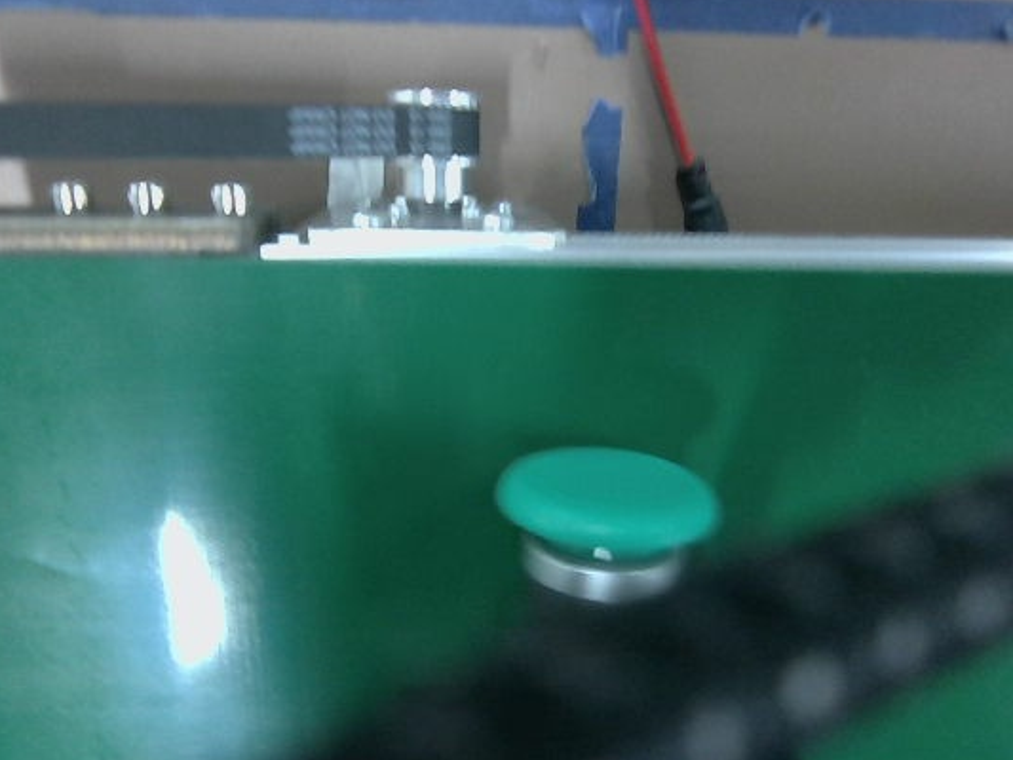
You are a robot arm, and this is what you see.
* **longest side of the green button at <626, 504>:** 41 millimeters.
